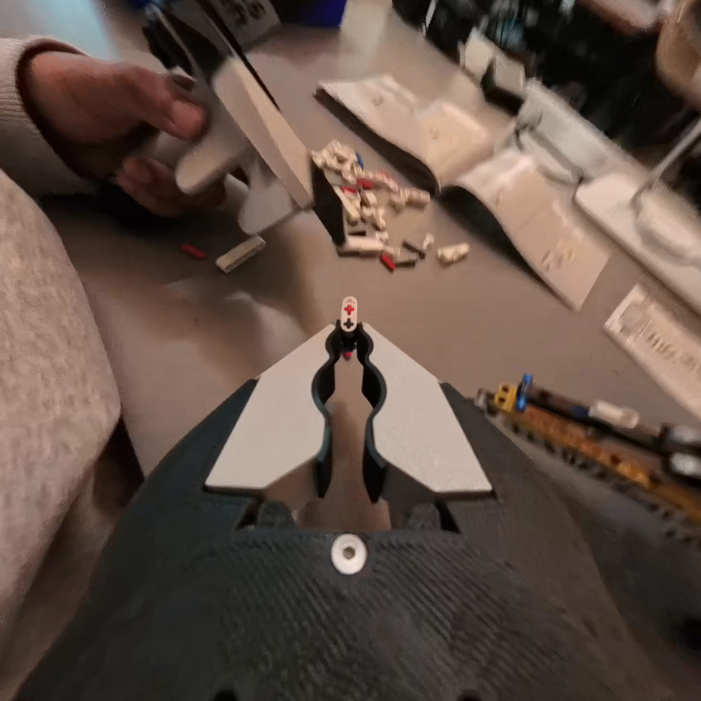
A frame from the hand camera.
- Has the red pin at pixel (193,250) got more than 5.3 inches of space between it and the camera? Answer yes or no.
- Yes
- Camera-to-open instruction booklet at pixel (436,125) range?
- 12.8 inches
- Given the small white connector at pixel (349,311) and the grey table at pixel (436,341), return the one farther from the camera.
- The grey table
- Measure the straight-line distance from the red pin at pixel (193,250) to the open instruction booklet at pixel (436,125).
- 11.7 inches
- Which is closer to where the photo was taken from, the white beam at pixel (241,252) or the spot at pixel (256,112)?
- The spot at pixel (256,112)
- What's the distance between the small white connector at pixel (349,311) and the spot at pixel (89,395)?
- 4.7 inches
- Who's farther from the camera here, the spot at pixel (543,81) or the spot at pixel (698,558)?
- The spot at pixel (543,81)
- Determine whether the spot at pixel (670,398) is positioned at a distance of less than 20 inches from the camera. Answer yes or no.
- Yes
